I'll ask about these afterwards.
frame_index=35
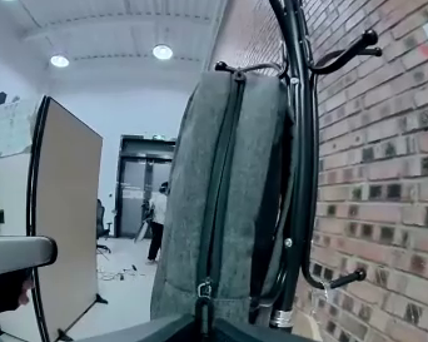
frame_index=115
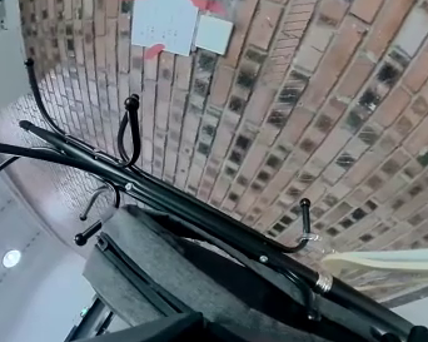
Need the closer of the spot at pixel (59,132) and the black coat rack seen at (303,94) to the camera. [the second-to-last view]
The black coat rack seen at (303,94).

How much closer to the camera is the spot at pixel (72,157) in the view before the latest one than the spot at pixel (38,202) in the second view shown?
1.34 m.

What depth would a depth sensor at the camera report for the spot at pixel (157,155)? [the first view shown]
Around 5.66 m.

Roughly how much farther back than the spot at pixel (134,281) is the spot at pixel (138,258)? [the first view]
Around 1.04 m.

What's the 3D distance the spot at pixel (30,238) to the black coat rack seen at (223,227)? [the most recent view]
Around 6.51 m.

